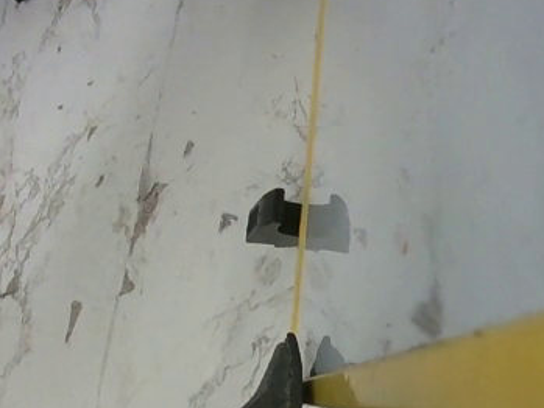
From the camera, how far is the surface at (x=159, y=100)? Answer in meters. 0.312
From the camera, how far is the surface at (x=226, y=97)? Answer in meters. 0.289
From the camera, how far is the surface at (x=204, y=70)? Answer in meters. 0.301
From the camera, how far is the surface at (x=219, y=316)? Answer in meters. 0.259
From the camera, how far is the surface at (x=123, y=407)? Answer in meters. 0.273
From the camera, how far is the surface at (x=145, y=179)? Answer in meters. 0.303
